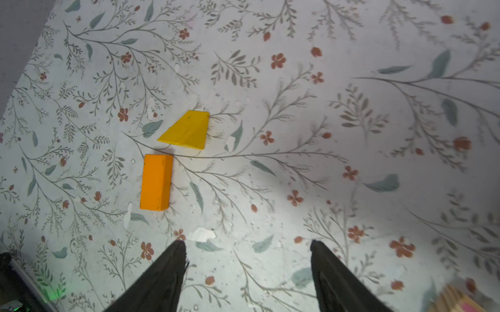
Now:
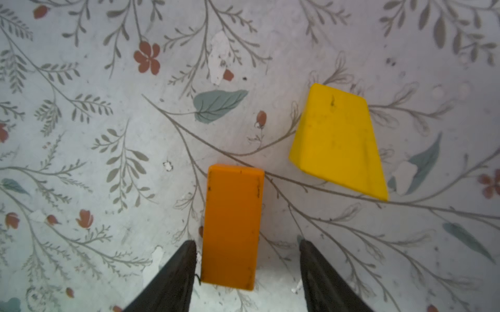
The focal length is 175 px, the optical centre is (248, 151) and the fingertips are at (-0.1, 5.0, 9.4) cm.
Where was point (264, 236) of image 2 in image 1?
[175, 185]
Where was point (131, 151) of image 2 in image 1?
[117, 158]
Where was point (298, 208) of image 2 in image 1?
[188, 168]
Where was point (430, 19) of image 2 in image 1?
[229, 74]
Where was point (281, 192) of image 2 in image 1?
[181, 162]
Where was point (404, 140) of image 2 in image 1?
[227, 126]
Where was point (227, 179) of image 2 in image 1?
[150, 159]
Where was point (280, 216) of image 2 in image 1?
[181, 174]
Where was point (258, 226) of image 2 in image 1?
[170, 180]
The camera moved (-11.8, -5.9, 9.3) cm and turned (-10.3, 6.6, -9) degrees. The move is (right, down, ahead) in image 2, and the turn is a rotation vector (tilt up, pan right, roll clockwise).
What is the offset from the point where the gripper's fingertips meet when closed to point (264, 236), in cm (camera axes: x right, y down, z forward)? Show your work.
Match in image 1: (175, 185)
Lens distortion: small
Without the rotation = (175, 185) rotated by (10.3, -6.6, 9) degrees = (149, 140)
Parallax in x = 149 - 264 = -115 px
Pixels from centre = 149 - 248 = -99 px
Depth = (focal length * move right - pixels from centre * move ahead) / parallax = (175 * (-11.8) - (-99) * 9.3) / (-115) = (-2065 - (-920.7)) / (-115) = -1144.3 / (-115) = 10.0 cm
Right of the camera: about 0.9 cm
Down from the camera: about 4.5 cm
From the fingertips = (right, down, depth) - fingertips = (0.9, 4.5, 10.0) - (-0.1, 5.0, 9.4) = (1.0, -0.5, 0.6) cm
Would the fingertips close on that exact spot? maybe
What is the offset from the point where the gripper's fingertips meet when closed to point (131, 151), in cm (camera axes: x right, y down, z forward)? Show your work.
Match in image 1: (117, 158)
Lens distortion: small
Without the rotation = (117, 158) rotated by (10.3, -6.6, 9) degrees = (82, 101)
Parallax in y = 101 - 151 = -50 px
Pixels from centre = 101 - 151 = -50 px
Depth = (focal length * move down - pixels from centre * move ahead) / parallax = (175 * (-5.9) - (-50) * 9.3) / (-50) = (-1032.5 - (-465)) / (-50) = -567.5 / (-50) = 11.3 cm
Right of the camera = (x - centre x) * depth / focal length = (131 - 248) * 11.3 / 175 = -7.6 cm
Down from the camera = (y - centre y) * depth / focal length = (151 - 151) * 11.3 / 175 = 0.0 cm
From the fingertips = (right, down, depth) - fingertips = (-7.6, 0.0, 11.3) - (-0.1, 5.0, 9.4) = (-7.5, -5.0, 1.9) cm
Would the fingertips close on that exact spot? no
